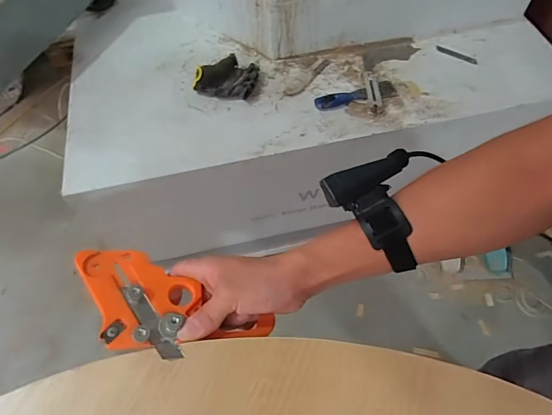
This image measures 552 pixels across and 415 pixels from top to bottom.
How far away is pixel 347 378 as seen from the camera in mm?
324

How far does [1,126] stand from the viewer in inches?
57.56

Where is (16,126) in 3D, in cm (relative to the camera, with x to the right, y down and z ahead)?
(-96.8, -30.1, 147.4)

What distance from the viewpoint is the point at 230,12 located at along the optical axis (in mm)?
877

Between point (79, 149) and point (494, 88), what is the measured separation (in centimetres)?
86.2

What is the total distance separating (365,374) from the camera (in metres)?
0.32

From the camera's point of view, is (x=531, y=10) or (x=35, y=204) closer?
(x=531, y=10)

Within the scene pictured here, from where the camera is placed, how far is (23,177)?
4.824 feet

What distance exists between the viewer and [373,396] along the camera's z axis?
318 millimetres

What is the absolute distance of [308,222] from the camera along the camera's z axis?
1.00m

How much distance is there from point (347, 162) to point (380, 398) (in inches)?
22.74

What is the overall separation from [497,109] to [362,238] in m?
0.63

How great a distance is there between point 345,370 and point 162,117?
67.1 centimetres

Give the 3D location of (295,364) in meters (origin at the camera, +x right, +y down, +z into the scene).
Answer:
(0.017, 0.132, 0.332)

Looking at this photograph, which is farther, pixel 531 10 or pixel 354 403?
pixel 531 10

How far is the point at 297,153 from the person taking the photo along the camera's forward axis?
78.6cm

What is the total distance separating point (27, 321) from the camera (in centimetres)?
114.2

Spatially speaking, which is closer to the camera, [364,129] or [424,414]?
[424,414]

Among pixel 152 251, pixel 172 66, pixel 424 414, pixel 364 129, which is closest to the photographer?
pixel 424 414

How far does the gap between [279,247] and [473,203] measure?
0.81m

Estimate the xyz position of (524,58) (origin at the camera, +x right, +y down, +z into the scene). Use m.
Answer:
(0.551, -0.329, 0.874)

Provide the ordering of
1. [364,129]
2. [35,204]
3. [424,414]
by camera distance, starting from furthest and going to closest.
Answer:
[35,204]
[364,129]
[424,414]

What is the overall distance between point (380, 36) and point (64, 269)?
1.12 meters
